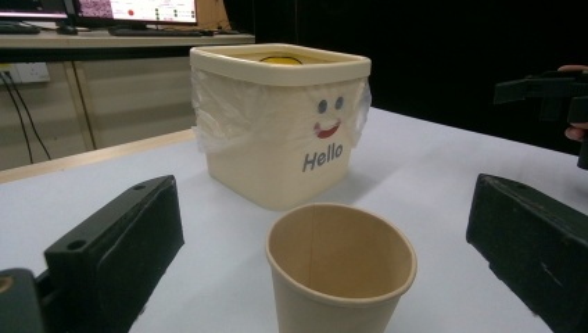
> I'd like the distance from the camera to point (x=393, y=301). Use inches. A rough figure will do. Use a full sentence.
In this image, the depth of point (x=393, y=301) is roughly 5 inches.
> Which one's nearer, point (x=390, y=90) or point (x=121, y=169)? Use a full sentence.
Between point (x=390, y=90) and point (x=121, y=169), the one that comes first in depth is point (x=121, y=169).
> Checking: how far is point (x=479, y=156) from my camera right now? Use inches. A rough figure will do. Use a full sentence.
Seen from the camera, point (x=479, y=156) lies at a depth of 19 inches.
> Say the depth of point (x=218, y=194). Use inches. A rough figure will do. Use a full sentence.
Seen from the camera, point (x=218, y=194) lies at a depth of 13 inches.
